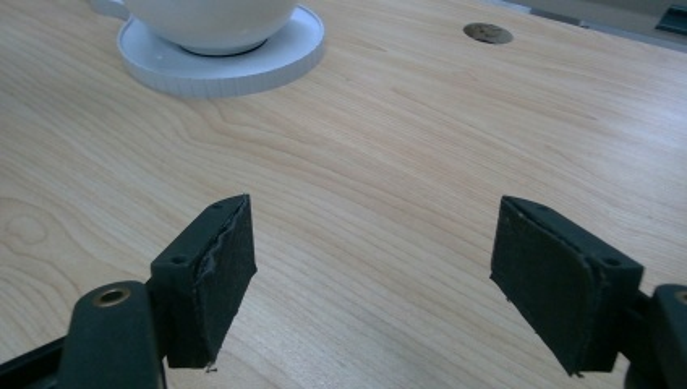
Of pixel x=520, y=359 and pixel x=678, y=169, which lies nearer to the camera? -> pixel x=520, y=359
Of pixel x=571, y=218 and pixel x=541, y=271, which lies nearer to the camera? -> pixel x=541, y=271
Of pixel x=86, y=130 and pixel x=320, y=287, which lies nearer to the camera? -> pixel x=320, y=287
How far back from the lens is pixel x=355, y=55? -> about 30.7cm
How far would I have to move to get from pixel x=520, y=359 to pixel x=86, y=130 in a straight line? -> about 27.1cm
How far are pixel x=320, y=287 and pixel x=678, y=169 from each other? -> about 24.2cm
